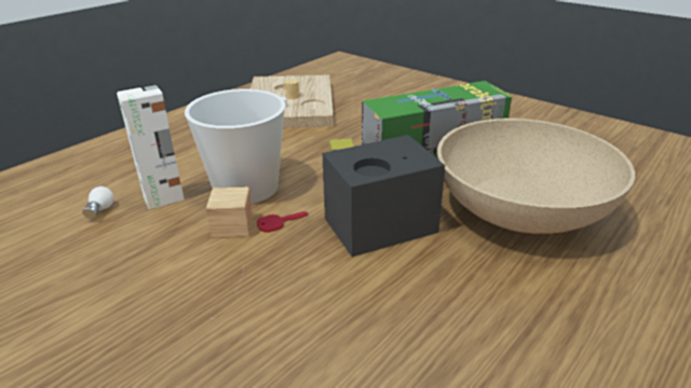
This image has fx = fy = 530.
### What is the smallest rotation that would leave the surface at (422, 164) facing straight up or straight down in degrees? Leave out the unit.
2

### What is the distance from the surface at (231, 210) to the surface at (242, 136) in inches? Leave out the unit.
2.5

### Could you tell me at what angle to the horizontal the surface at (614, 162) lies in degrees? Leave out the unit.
78

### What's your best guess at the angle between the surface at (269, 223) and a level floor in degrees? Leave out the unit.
1

